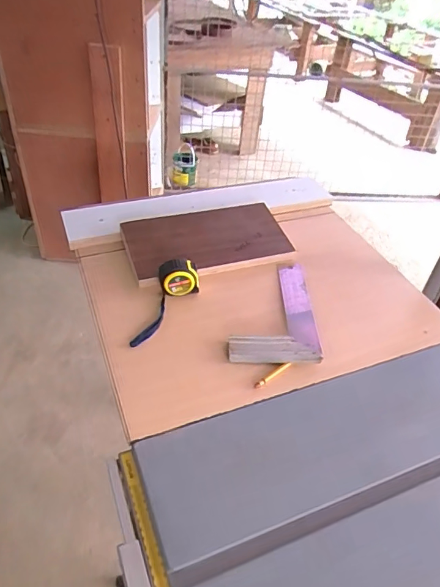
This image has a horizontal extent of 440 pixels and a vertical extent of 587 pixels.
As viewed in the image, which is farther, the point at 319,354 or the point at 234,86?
the point at 234,86

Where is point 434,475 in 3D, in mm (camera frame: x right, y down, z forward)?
(263, 223, 547)

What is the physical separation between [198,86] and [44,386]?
77.09 inches

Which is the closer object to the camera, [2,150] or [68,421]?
[68,421]

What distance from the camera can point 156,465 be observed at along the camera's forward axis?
21.01 inches

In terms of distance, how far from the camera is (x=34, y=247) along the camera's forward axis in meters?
2.185

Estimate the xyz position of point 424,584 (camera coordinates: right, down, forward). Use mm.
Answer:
(210, 299, 458)

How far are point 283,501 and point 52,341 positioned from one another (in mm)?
1447

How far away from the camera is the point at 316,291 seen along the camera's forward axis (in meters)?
0.803

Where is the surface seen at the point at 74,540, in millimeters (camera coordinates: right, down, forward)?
(-403, 683, 1233)

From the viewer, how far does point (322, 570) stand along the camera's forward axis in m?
0.460

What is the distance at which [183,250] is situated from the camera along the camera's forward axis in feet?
2.587

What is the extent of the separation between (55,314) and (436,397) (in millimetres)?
1569

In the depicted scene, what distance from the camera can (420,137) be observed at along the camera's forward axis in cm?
258.0

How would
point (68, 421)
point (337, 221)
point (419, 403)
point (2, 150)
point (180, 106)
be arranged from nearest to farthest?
1. point (419, 403)
2. point (337, 221)
3. point (68, 421)
4. point (2, 150)
5. point (180, 106)

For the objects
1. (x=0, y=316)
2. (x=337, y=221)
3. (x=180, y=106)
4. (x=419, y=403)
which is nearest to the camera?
(x=419, y=403)

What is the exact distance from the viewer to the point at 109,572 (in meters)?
1.191

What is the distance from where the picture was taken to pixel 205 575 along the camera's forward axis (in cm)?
45.2

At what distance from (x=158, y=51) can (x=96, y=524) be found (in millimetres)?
1792

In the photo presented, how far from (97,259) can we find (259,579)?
57.2 cm

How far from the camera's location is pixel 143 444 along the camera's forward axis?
1.806 ft

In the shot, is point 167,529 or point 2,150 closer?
point 167,529

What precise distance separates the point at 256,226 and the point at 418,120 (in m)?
2.051
